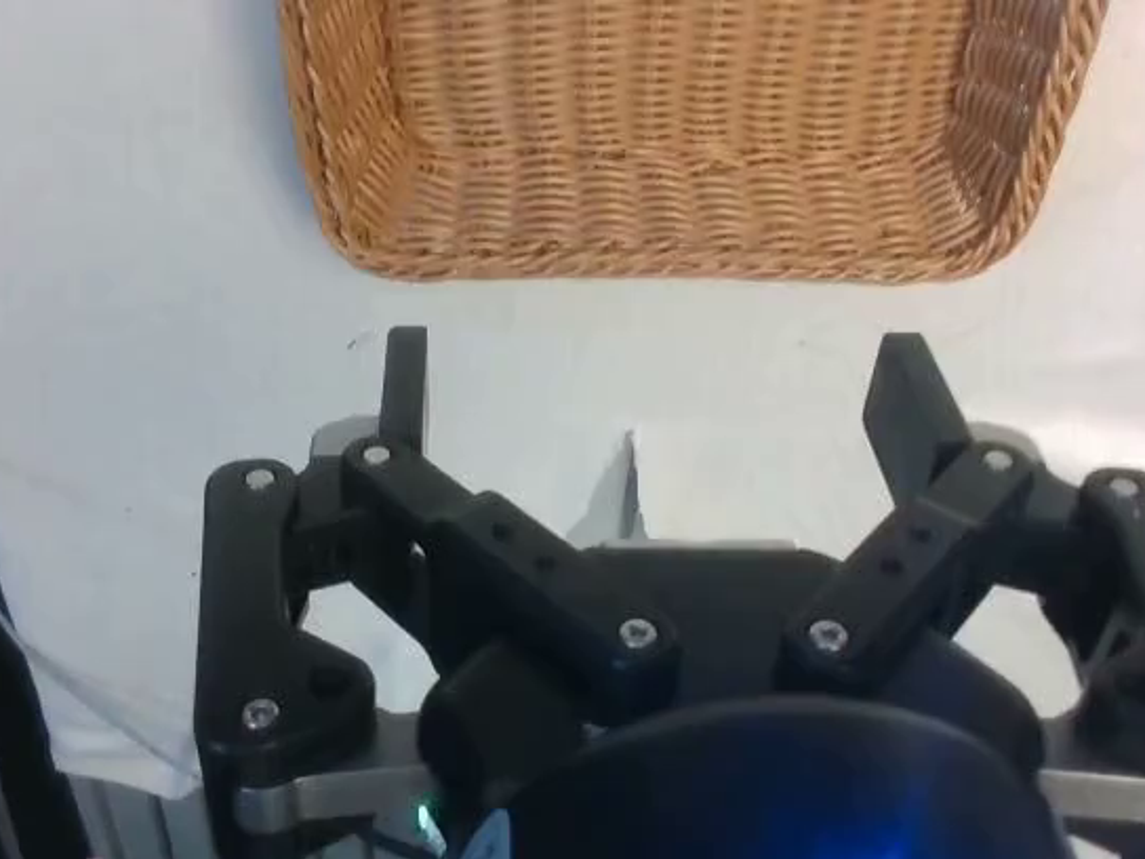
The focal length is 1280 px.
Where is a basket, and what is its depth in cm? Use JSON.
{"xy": [680, 137], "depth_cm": 55.7}
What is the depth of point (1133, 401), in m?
0.666
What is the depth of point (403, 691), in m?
0.849
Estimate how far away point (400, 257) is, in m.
0.554
